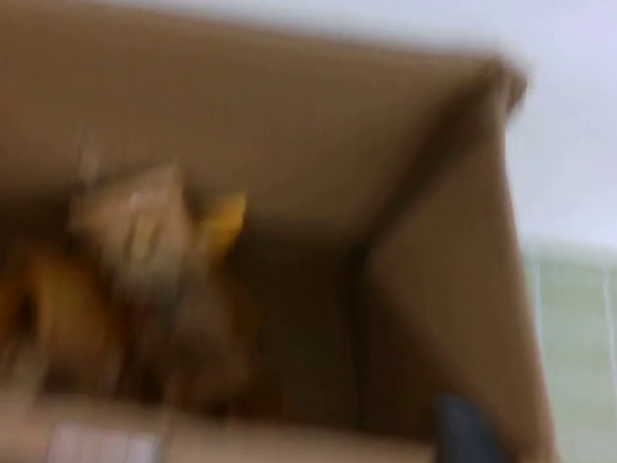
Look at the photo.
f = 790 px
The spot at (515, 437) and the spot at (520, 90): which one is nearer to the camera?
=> From the camera's viewpoint, the closer of the spot at (515, 437) and the spot at (520, 90) is the spot at (515, 437).
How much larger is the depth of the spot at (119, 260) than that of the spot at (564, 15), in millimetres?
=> The additional distance from the camera to the spot at (119, 260), beyond the spot at (564, 15), is 119 mm.
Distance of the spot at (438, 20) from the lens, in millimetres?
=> The photo places the spot at (438, 20) at a depth of 352 mm.
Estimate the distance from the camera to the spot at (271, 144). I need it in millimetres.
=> The spot at (271, 144) lies at roughly 412 mm from the camera.
